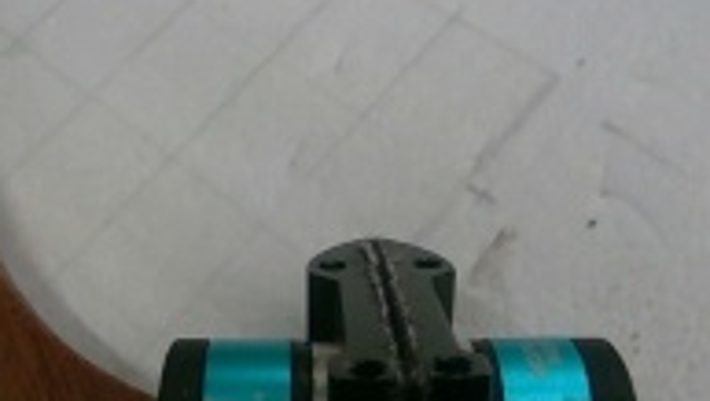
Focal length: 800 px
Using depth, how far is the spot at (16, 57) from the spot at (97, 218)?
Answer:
Approx. 3.7 cm.
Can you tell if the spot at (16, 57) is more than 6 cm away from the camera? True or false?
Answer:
True.
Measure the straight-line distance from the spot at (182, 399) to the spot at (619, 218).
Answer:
Approx. 7.1 cm.
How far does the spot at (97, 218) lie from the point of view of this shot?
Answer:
Approx. 12.2 cm.
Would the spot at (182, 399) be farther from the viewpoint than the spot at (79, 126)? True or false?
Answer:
False.
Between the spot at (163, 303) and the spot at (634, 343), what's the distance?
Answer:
Approx. 6.6 cm.
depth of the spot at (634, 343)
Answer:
Approx. 10.9 cm.
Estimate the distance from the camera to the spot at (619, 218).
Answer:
Approx. 11.8 cm.
